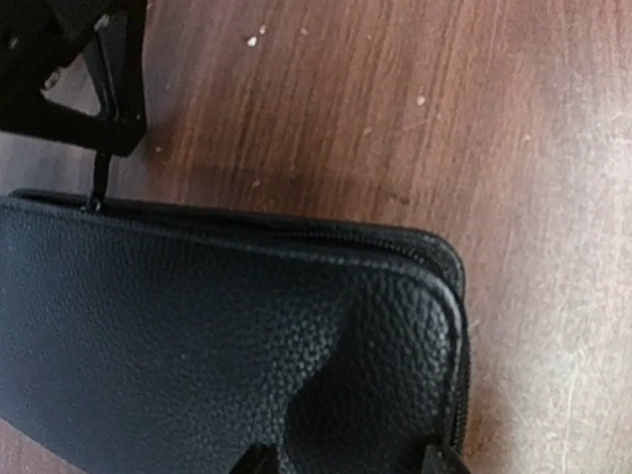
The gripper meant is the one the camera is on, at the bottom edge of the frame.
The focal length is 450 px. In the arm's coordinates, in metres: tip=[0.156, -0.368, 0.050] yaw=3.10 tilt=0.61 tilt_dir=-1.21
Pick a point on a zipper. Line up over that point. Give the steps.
Zipper: at (348, 240)
Where the gripper would land: (356, 458)
Error right in the image ≈ -0.004 m
Error up in the image ≈ 0.054 m
Image right, in the arm's axes = (cos(yaw), sin(yaw)) = (cos(3.10), sin(3.10)) = (-0.999, 0.042)
Image up, in the arm's axes = (-sin(yaw), cos(yaw)) = (-0.042, -0.999)
Move = error right * image right + error up * image up = -0.004 * (-0.999, 0.042) + 0.054 * (-0.042, -0.999) = (0.002, -0.054) m
New position = tip + move = (0.156, -0.368) + (0.002, -0.054) = (0.158, -0.422) m
Length of the move = sqrt(0.002^2 + (-0.054)^2) = 0.054 m
Lined up before the move (within 0.02 m)? 0.054 >= 0.02, so no
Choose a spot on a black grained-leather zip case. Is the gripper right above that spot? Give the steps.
Black grained-leather zip case: at (177, 343)
Where the gripper would land: (356, 458)
Error right in the image ≈ -0.049 m
Error up in the image ≈ 0.026 m
Image right, in the arm's axes = (cos(yaw), sin(yaw)) = (cos(3.10), sin(3.10)) = (-0.999, 0.042)
Image up, in the arm's axes = (-sin(yaw), cos(yaw)) = (-0.042, -0.999)
Move = error right * image right + error up * image up = -0.049 * (-0.999, 0.042) + 0.026 * (-0.042, -0.999) = (0.048, -0.028) m
New position = tip + move = (0.156, -0.368) + (0.048, -0.028) = (0.204, -0.396) m
Length of the move = sqrt(0.048^2 + (-0.028)^2) = 0.056 m
Lined up (within 0.02 m)? 0.056 >= 0.02, so no
